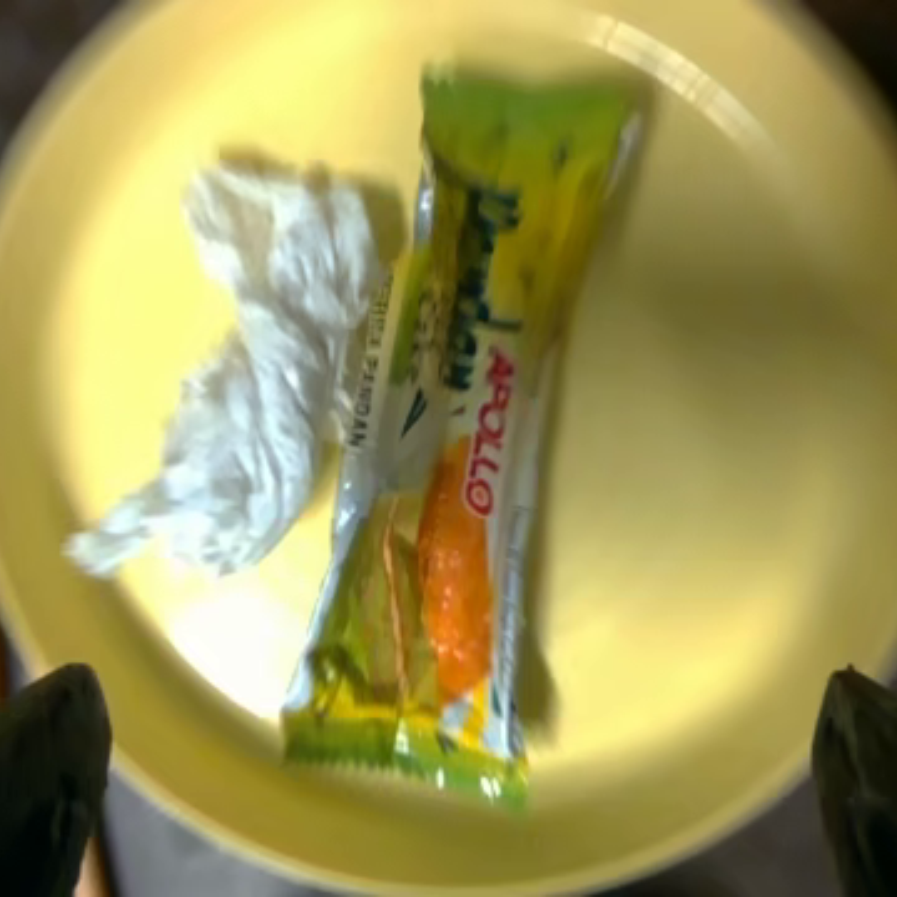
TCP lateral offset to the plate at <753, 484>: Right 0.059 metres
lens-to-plate at <753, 484> distance: 0.160 metres
